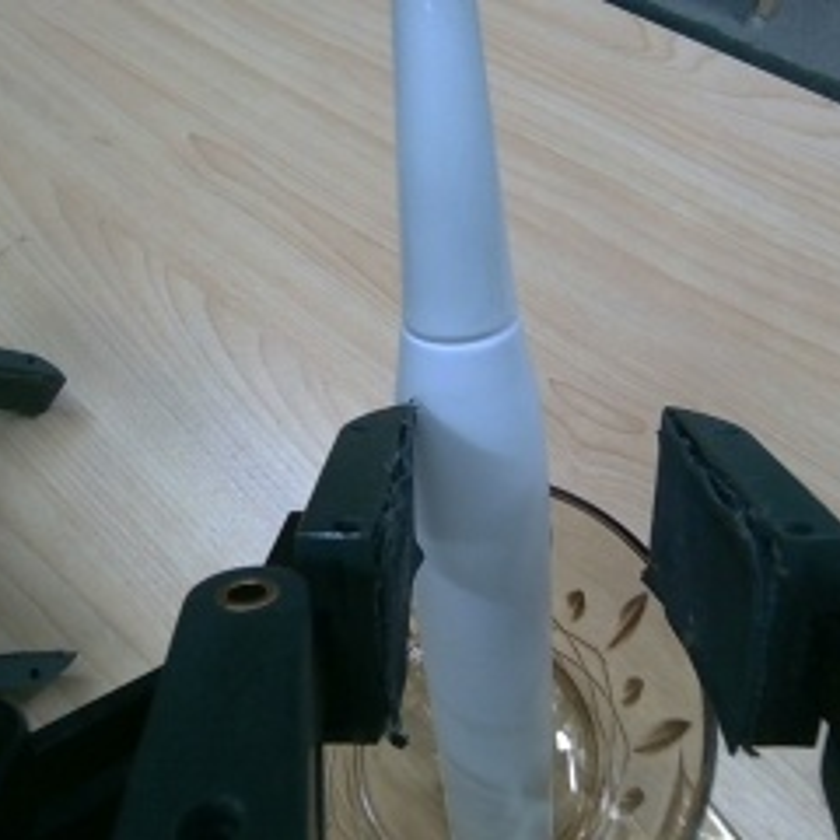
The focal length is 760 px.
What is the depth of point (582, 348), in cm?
26.9
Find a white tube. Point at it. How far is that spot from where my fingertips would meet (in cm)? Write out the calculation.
Where the fingertips would meet: at (531, 463), depth ≈ 11.2 cm
White tube: at (470, 383), depth ≈ 8.7 cm
Forward = object depth - fingertip depth = 8.7 - 11.2 = -2.5 cm
Right of the fingertips ≈ -0.9 cm
Down from the fingertips ≈ -1.1 cm
Straight-line distance = √(forward² + right² + down²) = √((-2.5)² + (-0.9)² + (-1.1)²) = 2.9 cm
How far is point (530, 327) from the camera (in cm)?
27.4
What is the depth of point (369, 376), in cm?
26.2
